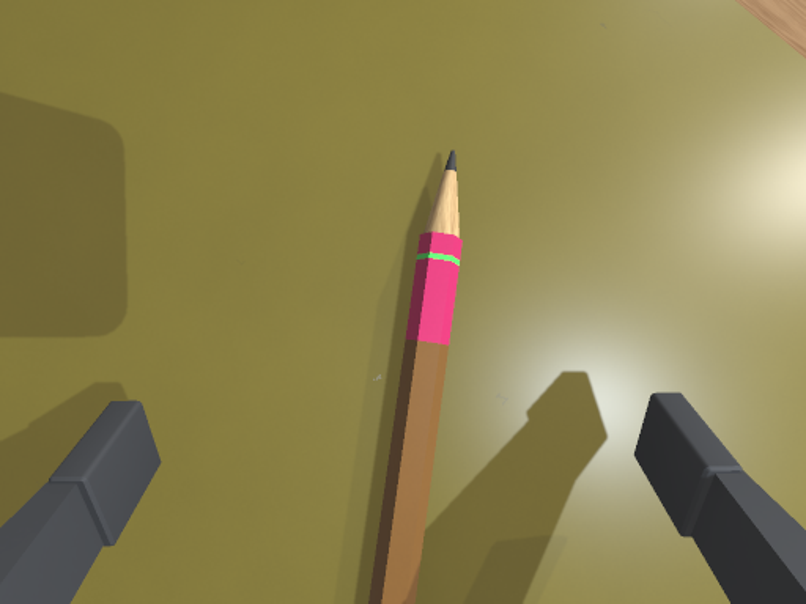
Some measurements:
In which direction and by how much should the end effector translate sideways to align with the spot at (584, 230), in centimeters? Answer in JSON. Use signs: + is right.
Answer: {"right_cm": 4.6}
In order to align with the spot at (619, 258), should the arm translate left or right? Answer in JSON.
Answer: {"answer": "right"}
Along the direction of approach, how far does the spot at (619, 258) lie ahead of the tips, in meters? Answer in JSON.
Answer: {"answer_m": 0.035}
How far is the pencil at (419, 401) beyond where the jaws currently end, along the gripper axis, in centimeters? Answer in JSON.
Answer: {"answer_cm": 0.7}
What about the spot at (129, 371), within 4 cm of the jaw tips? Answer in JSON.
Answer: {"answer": false}
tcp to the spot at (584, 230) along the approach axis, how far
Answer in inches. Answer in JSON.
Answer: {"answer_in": 1.5}
